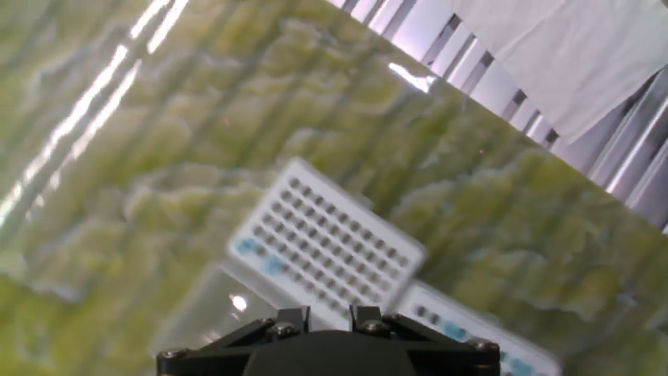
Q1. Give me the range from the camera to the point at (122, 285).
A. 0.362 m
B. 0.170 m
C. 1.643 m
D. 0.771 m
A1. A. 0.362 m

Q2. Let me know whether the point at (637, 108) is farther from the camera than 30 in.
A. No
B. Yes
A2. A. No

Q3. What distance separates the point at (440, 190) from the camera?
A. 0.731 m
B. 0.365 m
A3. B. 0.365 m

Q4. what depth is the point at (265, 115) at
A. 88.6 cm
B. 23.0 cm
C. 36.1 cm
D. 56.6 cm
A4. C. 36.1 cm

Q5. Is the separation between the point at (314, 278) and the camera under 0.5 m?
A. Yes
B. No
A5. A. Yes

